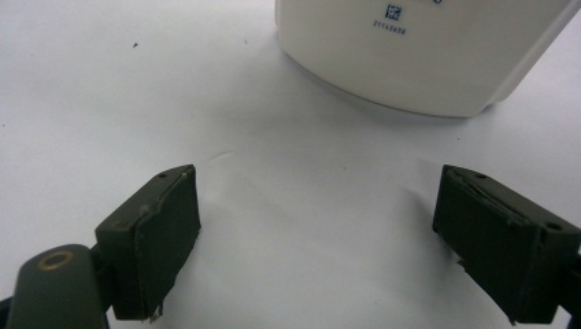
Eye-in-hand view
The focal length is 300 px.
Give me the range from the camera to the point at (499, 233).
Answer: approx. 2.6 inches
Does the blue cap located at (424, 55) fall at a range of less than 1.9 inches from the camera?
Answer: no
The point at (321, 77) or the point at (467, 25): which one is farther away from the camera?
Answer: the point at (321, 77)
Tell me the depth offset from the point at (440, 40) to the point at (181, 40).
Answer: approx. 2.1 inches
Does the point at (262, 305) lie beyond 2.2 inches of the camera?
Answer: yes
